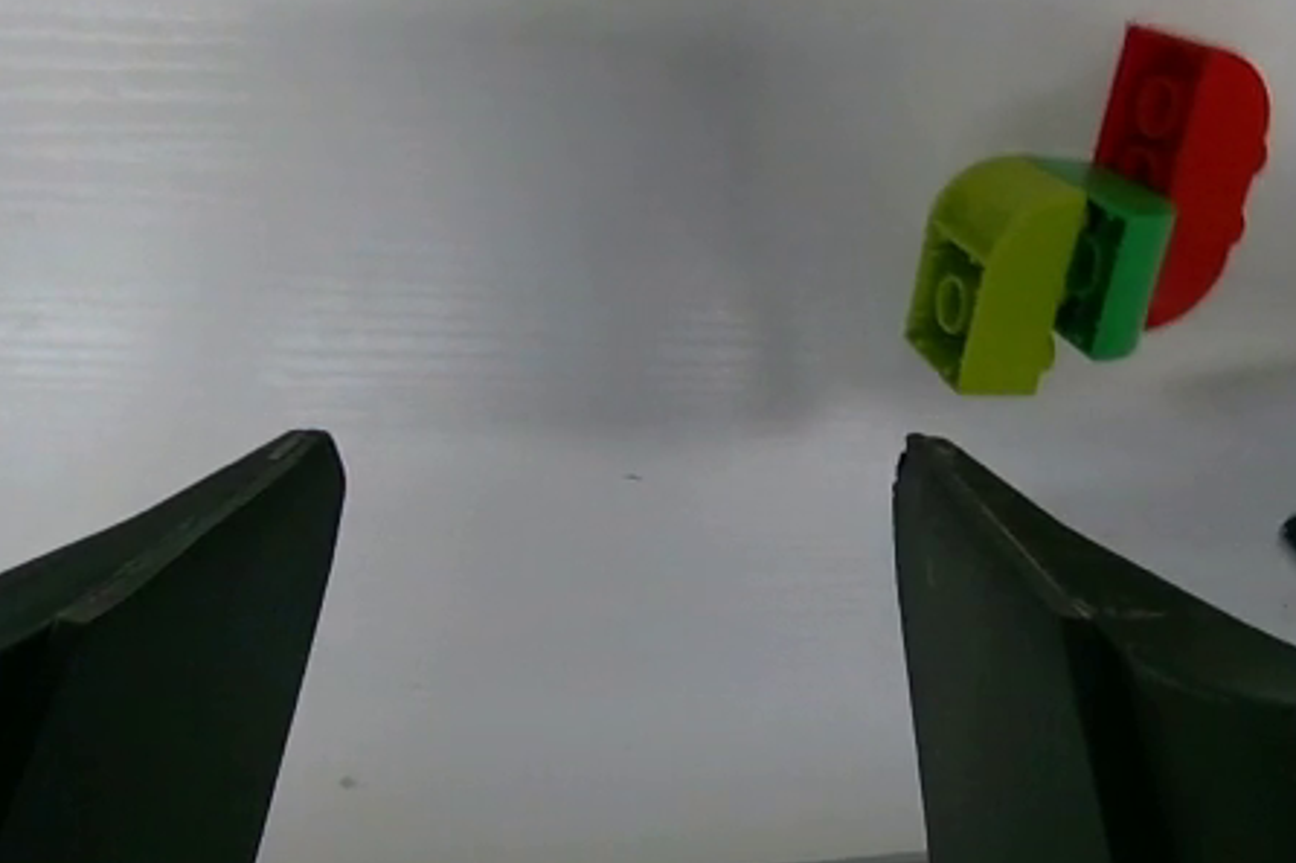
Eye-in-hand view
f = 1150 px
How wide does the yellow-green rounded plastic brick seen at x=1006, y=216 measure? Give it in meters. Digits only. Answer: 0.033
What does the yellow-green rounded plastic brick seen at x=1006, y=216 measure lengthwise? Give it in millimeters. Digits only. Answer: 54
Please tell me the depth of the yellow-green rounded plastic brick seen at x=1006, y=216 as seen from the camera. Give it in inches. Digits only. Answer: 9.4
